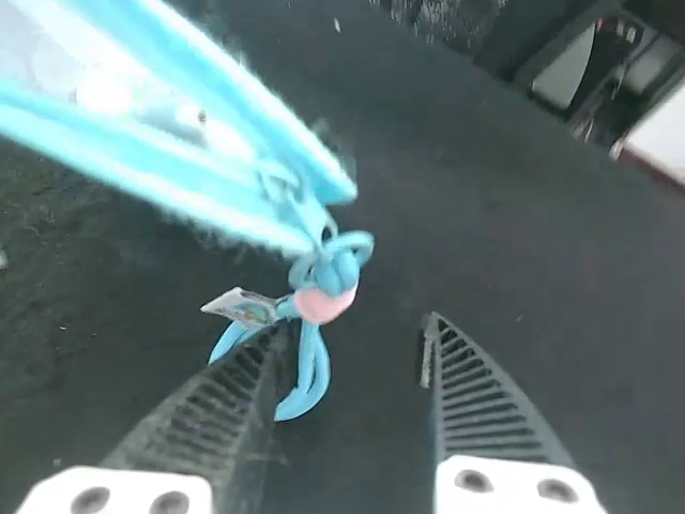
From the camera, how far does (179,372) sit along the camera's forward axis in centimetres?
22.4

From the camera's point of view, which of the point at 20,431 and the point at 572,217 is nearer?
the point at 20,431

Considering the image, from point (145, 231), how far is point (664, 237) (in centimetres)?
35.4

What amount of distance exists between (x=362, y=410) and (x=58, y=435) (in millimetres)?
132

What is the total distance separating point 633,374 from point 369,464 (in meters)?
0.174

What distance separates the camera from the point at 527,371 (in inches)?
10.74

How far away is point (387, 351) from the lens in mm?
256

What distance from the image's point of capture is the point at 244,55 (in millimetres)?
339

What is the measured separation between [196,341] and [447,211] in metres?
0.176

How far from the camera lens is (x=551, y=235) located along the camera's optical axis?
0.328 m

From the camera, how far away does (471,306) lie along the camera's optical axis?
0.285 metres

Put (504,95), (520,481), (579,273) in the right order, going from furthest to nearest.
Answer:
(504,95) > (579,273) > (520,481)

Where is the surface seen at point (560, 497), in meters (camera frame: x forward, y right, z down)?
(0.079, 0.036, 0.040)

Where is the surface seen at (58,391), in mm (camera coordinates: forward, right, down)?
(208, -118, 60)

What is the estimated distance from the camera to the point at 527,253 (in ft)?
1.034

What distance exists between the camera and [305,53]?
356 millimetres

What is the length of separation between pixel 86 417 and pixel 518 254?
25.6cm

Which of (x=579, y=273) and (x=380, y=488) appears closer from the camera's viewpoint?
(x=380, y=488)

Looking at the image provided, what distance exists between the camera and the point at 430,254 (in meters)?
0.295

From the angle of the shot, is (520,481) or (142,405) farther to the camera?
(142,405)

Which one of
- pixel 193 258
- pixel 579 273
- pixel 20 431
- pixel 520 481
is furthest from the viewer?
pixel 579 273

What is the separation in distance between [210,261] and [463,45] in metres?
0.371

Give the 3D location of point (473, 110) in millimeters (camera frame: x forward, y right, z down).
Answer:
(372, 105, -107)
